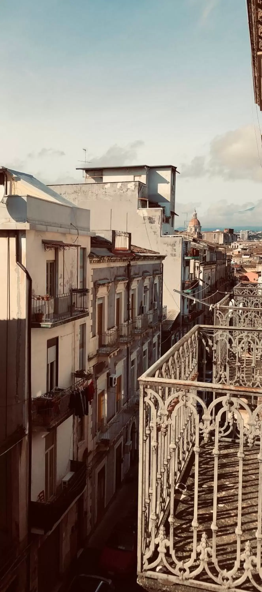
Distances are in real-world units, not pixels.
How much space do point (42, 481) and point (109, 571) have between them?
4309mm

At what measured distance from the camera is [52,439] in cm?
1645

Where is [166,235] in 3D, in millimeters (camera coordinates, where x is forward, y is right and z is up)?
(38438, 3064, 5249)

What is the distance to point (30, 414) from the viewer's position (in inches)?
576

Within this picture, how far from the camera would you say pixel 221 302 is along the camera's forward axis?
10.9m

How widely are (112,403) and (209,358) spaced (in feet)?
50.3

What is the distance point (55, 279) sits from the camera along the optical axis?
54.0 ft

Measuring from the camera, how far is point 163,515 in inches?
181

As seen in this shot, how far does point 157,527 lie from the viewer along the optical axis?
4449 mm

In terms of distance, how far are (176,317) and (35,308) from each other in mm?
24133

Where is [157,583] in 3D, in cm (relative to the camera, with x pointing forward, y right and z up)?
(388, 23, -251)

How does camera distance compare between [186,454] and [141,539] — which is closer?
[141,539]

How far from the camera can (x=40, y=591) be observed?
15.9 meters

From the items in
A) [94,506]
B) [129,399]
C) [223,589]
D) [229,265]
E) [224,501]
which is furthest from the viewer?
[229,265]

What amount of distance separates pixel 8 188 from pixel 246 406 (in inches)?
549

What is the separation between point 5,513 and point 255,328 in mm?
11359

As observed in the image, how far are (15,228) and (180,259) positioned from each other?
80.3ft

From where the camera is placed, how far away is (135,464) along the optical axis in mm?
27266

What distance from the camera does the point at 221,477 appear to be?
18.1 feet

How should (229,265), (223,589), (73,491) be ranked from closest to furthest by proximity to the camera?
(223,589)
(73,491)
(229,265)

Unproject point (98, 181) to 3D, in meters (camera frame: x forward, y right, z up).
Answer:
(42.56, -3.09, 10.97)

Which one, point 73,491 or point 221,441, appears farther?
point 73,491

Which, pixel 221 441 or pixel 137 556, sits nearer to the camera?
pixel 137 556
